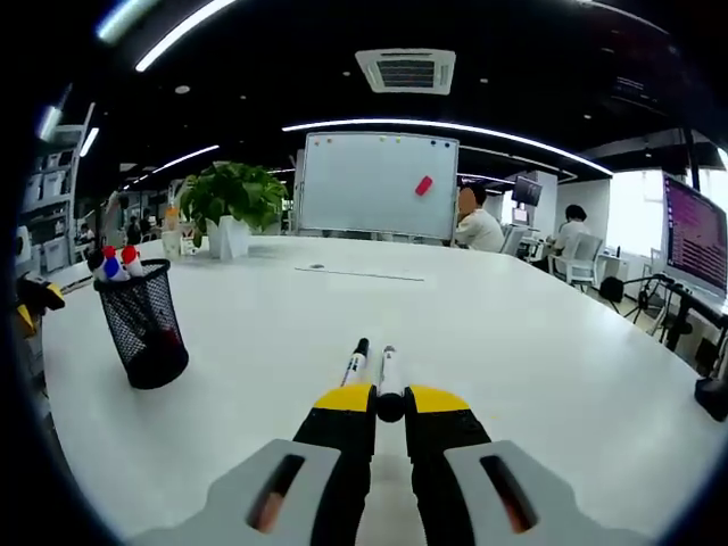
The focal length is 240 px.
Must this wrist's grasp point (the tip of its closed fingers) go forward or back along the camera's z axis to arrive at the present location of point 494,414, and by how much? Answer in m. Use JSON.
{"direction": "forward", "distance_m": 0.020}

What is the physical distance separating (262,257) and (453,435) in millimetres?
711

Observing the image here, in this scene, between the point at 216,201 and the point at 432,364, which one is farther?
the point at 216,201

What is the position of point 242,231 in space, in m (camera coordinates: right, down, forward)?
(-0.439, -0.148, 0.658)

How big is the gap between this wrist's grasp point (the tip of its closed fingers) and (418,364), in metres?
0.10

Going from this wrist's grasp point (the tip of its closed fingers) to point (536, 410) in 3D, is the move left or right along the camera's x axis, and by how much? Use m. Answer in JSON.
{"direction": "right", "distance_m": 0.115}

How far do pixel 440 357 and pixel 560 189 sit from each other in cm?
697.8

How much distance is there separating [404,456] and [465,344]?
165mm

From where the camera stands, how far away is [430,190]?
1260 mm

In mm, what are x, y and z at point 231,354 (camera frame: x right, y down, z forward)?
(-153, 77, 200)

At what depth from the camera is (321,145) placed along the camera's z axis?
1.23m

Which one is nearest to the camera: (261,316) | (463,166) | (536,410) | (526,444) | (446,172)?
(526,444)

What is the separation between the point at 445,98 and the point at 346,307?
3473 millimetres

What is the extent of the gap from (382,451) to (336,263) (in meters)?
0.53

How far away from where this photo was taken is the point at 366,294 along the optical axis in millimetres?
406

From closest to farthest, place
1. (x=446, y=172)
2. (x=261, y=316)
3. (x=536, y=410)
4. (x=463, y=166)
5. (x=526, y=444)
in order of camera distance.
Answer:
(x=526, y=444)
(x=536, y=410)
(x=261, y=316)
(x=446, y=172)
(x=463, y=166)

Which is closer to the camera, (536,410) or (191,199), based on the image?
(536,410)

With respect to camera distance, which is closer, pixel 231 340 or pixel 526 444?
pixel 526 444

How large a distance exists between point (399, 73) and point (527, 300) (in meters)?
2.66

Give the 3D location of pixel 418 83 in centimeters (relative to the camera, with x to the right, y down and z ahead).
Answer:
(41.4, -222.6, 205.1)

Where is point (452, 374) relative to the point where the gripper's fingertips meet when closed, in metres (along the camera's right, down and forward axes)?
(0.053, 0.034, 0.074)

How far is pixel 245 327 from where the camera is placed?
0.841 ft

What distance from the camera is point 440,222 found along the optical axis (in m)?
1.31

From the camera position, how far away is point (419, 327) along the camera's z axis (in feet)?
0.97

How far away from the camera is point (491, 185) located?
5132mm

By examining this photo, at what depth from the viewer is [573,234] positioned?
73.53 inches

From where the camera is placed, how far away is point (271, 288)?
0.40 meters
